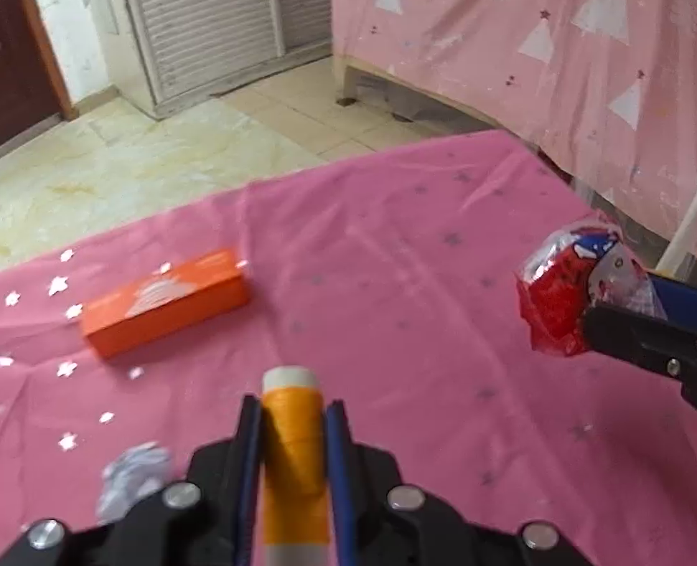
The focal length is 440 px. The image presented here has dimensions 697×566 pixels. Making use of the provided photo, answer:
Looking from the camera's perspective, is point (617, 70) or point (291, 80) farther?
point (291, 80)

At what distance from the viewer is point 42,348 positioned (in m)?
0.21

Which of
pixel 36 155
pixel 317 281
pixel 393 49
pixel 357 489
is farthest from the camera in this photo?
pixel 36 155

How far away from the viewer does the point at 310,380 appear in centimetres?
12.2

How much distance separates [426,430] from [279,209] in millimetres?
171

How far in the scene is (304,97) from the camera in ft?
6.66

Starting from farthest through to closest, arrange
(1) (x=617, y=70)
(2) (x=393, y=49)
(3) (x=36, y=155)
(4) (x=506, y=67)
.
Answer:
(3) (x=36, y=155)
(2) (x=393, y=49)
(4) (x=506, y=67)
(1) (x=617, y=70)

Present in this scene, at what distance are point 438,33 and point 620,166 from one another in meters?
0.77

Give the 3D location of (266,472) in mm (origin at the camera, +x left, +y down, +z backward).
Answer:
(20, 49, -105)

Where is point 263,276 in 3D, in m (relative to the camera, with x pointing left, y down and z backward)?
(0.049, -0.004, -0.253)

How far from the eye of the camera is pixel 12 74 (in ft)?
5.49

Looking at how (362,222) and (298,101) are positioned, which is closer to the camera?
(362,222)

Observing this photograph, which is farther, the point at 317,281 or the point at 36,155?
the point at 36,155

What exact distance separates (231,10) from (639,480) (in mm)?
2311

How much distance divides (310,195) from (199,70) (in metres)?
2.04

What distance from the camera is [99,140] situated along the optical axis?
185.6cm

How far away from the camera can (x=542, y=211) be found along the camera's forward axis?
296mm

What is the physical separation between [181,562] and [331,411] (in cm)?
5.9

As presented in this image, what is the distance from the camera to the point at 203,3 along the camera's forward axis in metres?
1.71

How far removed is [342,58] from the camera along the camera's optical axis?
1779 mm

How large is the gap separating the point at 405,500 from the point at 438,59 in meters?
1.66

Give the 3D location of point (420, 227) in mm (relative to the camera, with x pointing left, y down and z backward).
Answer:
(-47, -36, -282)

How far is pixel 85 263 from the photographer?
0.26 metres
